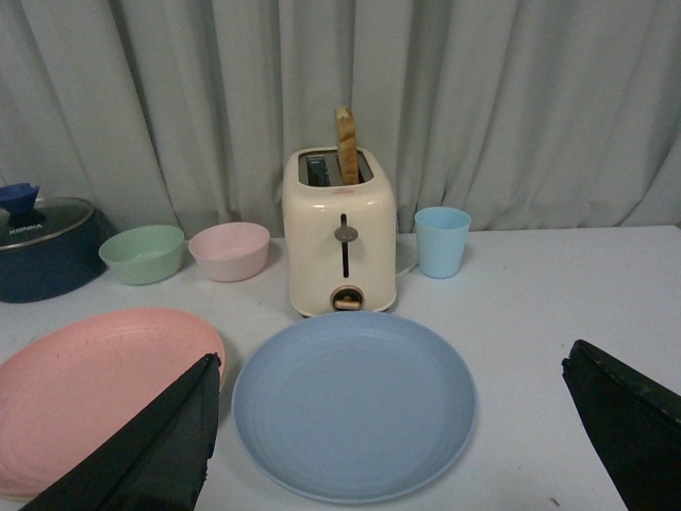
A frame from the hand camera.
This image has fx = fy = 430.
How far is the blue plate at pixel [353, 399] from me, looking through this camera? Roughly is fine.
0.41 m.
Measure how far the blue plate at pixel [353, 399] sits above or below the gripper's centerline in the wrist view. Roughly is fine.
Down: 0.25 m.
